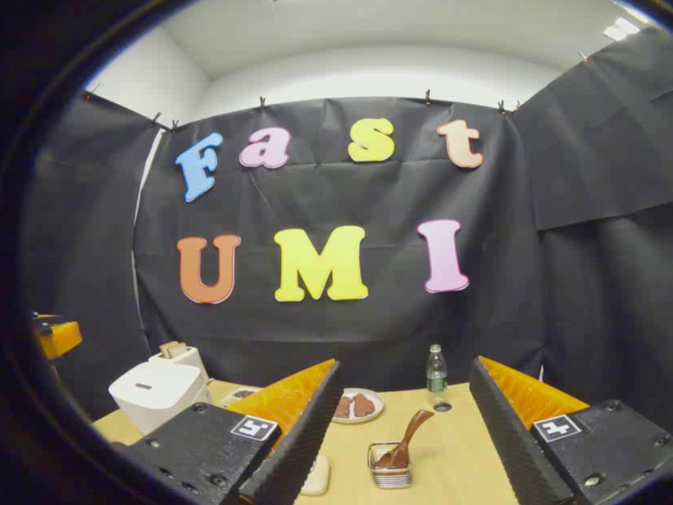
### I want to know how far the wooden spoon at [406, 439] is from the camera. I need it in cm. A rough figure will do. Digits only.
35

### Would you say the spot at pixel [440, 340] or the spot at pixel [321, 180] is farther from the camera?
spot at pixel [321, 180]

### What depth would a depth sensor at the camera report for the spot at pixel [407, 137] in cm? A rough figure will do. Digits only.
99

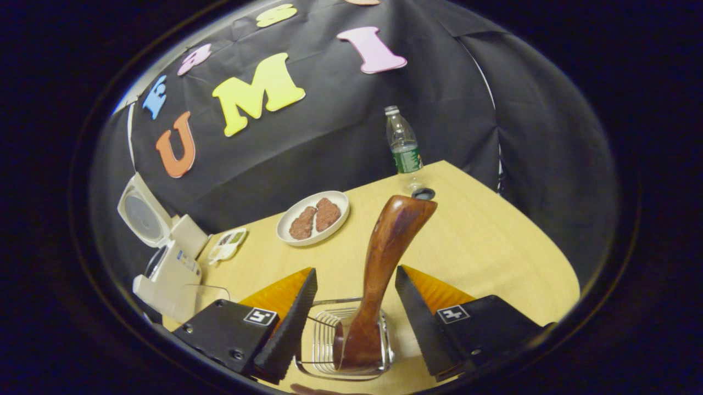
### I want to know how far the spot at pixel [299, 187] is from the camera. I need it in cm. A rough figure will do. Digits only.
64

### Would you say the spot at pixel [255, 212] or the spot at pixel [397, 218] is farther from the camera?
spot at pixel [255, 212]

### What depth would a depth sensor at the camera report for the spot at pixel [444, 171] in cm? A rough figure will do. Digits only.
43

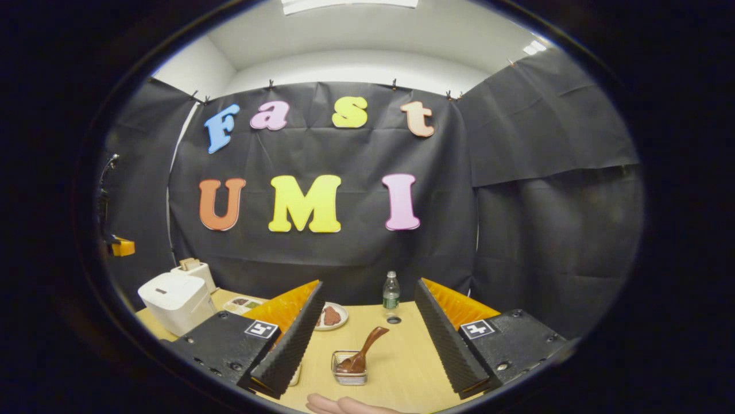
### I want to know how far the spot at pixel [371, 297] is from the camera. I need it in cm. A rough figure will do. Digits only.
84

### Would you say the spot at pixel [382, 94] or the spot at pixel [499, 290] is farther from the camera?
spot at pixel [382, 94]

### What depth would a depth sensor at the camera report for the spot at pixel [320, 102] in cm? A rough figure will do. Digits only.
85

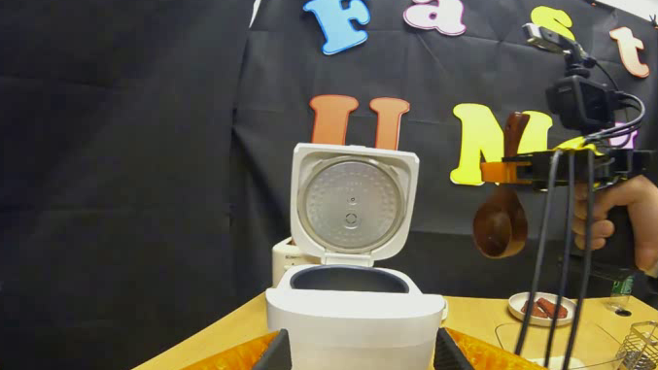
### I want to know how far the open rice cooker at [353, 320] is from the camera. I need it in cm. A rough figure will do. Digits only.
30

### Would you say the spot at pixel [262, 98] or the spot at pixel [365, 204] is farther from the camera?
spot at pixel [262, 98]

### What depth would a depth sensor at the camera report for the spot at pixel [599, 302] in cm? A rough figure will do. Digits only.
57

